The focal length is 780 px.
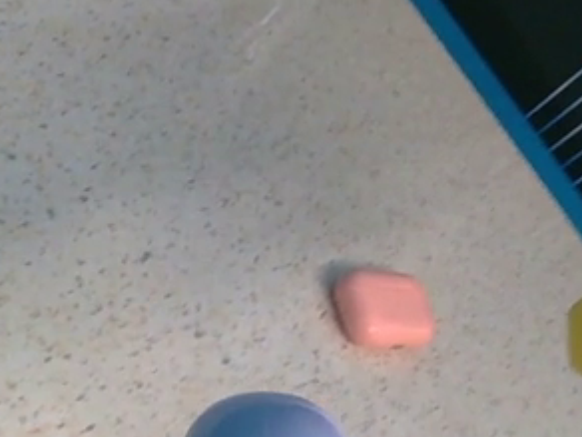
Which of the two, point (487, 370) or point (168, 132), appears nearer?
point (168, 132)

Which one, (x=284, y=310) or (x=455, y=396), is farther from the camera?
(x=455, y=396)

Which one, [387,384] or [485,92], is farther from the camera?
[485,92]

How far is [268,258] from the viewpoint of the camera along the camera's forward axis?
40.9cm

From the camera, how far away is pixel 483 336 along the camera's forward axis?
1.581 feet

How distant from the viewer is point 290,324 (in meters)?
0.39

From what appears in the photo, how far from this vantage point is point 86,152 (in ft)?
1.24

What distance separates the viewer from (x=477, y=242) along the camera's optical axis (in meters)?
0.54

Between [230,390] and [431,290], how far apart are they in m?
0.18

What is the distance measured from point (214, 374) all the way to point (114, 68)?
17.8 cm

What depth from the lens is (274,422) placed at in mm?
81

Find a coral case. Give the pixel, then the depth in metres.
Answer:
[381, 308], 0.406 metres

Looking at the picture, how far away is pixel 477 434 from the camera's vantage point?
0.43 m

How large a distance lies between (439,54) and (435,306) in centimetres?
27.0

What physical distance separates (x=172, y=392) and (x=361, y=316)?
11.6cm

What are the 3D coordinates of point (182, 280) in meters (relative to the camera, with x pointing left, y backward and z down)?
(0.051, -0.366, 0.030)

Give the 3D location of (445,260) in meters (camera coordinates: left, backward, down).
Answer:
(-0.099, -0.505, 0.028)

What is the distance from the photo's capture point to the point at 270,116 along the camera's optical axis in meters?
0.48
